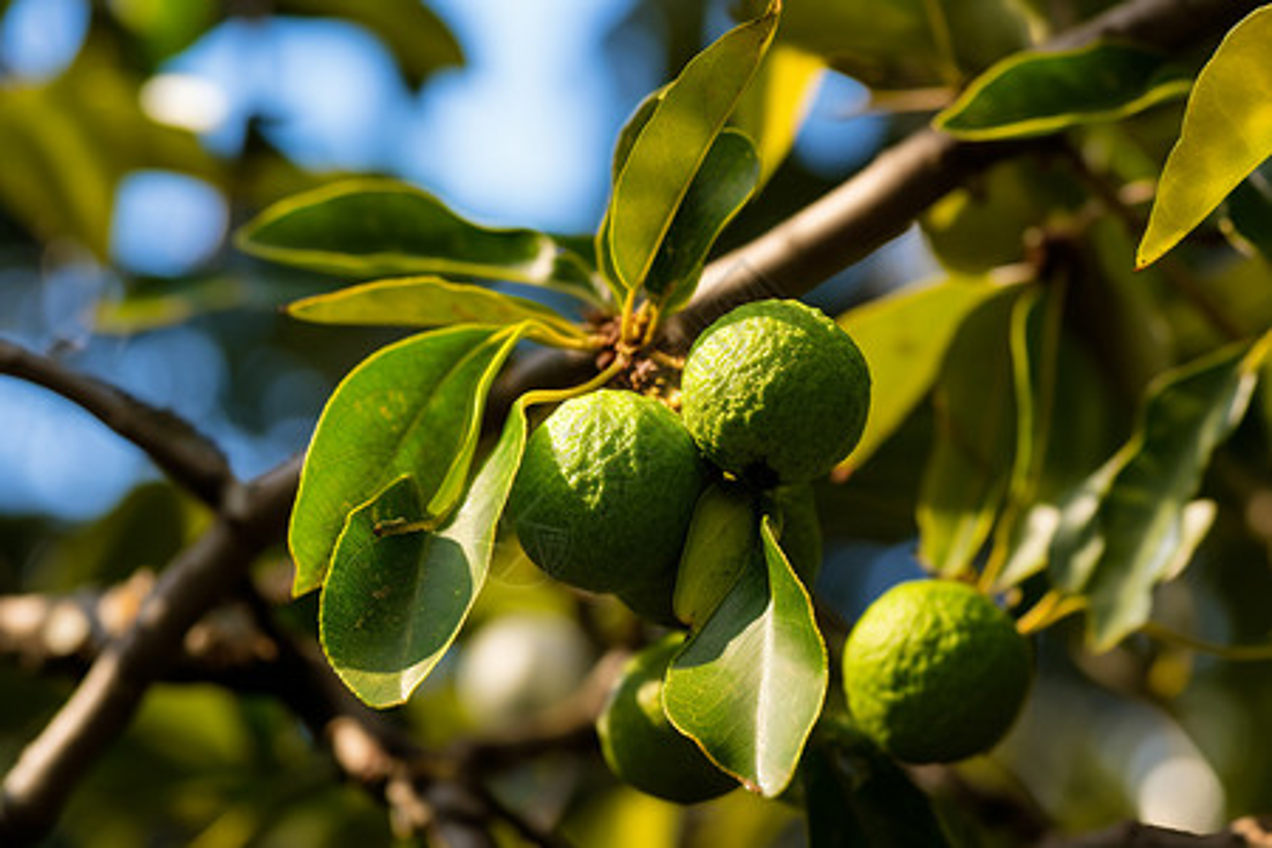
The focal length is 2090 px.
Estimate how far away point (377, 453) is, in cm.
46.1
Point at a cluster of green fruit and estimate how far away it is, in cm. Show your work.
Position in the image: (764, 453)
Edges: (578, 397), (985, 747)
Apparent size = √((985 − 578)² + (747 − 397)²) = 537 px
Physical size ≈ 11.6 cm
Depth = focal length × physical size ÷ apparent size = 2090 × 11.6 ÷ 537 = 45.1 cm
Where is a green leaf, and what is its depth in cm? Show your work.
Position in the image: (397, 238)
Edges: (250, 221), (595, 295)
Apparent size = √((595 − 250)² + (295 − 221)²) = 353 px
Physical size ≈ 9.2 cm
Depth = focal length × physical size ÷ apparent size = 2090 × 9.2 ÷ 353 = 54.5 cm
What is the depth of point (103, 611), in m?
0.687
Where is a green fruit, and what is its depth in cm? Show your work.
Position in the image: (606, 493)
Edges: (572, 583), (643, 397)
Apparent size = √((643 − 572)² + (583 − 397)²) = 199 px
Physical size ≈ 4.3 cm
Depth = focal length × physical size ÷ apparent size = 2090 × 4.3 ÷ 199 = 45.2 cm
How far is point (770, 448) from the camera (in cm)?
44.3
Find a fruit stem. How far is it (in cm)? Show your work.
Position in the image: (578, 388)
Edges: (527, 405), (628, 363)
Apparent size = √((628 − 527)² + (405 − 363)²) = 109 px
Physical size ≈ 2.5 cm
Depth = focal length × physical size ÷ apparent size = 2090 × 2.5 ÷ 109 = 47.9 cm
